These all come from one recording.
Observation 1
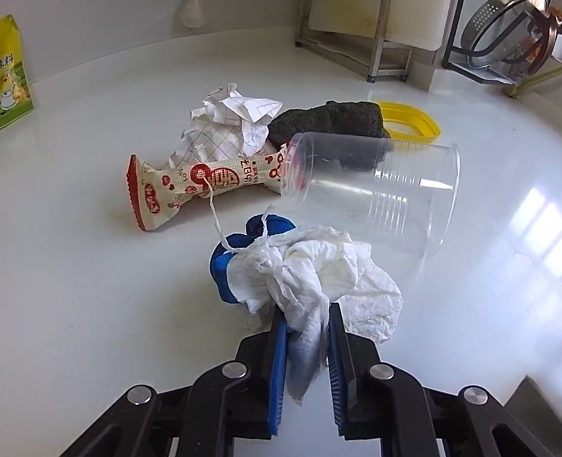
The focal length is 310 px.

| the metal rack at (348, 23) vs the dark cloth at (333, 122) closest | the dark cloth |
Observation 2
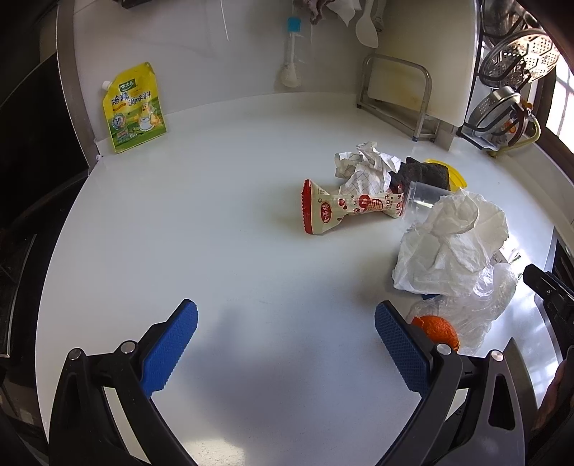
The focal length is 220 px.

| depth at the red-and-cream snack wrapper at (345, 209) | 17.4 cm |
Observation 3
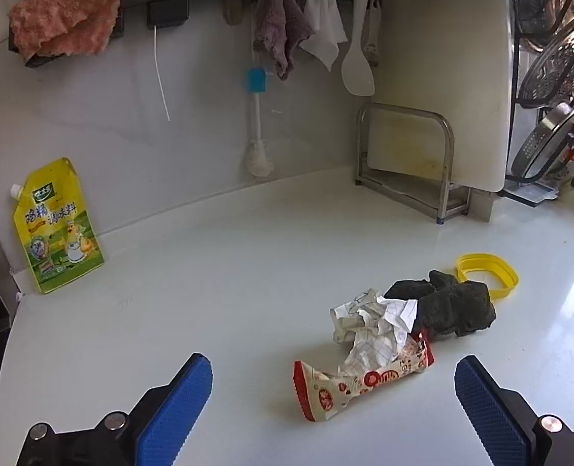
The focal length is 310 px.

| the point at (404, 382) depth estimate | 21.2 cm |
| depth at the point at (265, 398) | 21.6 cm |
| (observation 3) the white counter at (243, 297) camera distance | 33.2 cm |
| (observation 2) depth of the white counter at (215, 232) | 19.9 cm |
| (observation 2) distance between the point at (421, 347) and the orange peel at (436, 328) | 6.8 cm |
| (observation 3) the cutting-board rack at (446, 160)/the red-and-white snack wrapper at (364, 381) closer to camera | the red-and-white snack wrapper |
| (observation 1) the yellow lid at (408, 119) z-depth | 30.3 cm |
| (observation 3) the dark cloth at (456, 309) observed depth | 22.5 cm |
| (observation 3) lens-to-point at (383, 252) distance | 38.3 cm |
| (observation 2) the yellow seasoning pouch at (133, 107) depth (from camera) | 30.7 cm |
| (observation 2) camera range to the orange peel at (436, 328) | 11.2 cm |
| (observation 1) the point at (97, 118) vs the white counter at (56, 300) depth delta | 15.7 cm |
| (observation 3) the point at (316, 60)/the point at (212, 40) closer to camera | the point at (212, 40) |
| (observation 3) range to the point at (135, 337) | 28.7 cm |
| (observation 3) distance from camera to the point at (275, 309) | 30.7 cm |
